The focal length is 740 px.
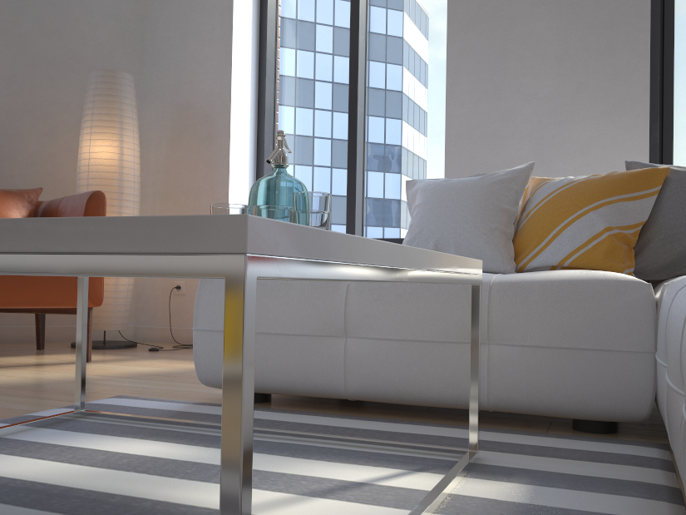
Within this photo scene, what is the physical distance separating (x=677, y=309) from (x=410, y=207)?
5.98 feet

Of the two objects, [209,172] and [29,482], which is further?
[209,172]

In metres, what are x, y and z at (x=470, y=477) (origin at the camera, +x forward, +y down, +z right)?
(1.45, 0.43, 0.25)

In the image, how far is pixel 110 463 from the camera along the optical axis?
4.91 ft

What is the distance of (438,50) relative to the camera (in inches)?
175

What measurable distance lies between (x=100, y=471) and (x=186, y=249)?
97cm

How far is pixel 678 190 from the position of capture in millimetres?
2505

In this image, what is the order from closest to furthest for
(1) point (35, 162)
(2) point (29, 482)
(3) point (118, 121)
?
(2) point (29, 482)
(3) point (118, 121)
(1) point (35, 162)

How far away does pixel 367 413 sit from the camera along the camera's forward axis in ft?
7.21

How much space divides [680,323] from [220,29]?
12.6 feet

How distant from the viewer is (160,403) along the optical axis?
2.24 metres

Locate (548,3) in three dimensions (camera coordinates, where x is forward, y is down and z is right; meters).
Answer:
(3.77, -1.29, 1.04)

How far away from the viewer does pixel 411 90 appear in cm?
450

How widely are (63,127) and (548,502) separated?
3953mm

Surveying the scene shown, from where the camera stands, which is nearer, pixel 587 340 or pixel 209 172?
pixel 587 340

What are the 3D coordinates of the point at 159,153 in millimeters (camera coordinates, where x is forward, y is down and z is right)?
(4570, -645, -1140)

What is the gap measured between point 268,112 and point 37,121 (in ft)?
4.57

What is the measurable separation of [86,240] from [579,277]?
1.55m

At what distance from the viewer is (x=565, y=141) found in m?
3.72

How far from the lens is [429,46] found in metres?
4.46

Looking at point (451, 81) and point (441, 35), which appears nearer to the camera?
point (451, 81)

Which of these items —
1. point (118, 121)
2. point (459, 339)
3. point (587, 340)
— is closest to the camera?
point (587, 340)

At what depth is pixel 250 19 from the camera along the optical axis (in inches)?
182
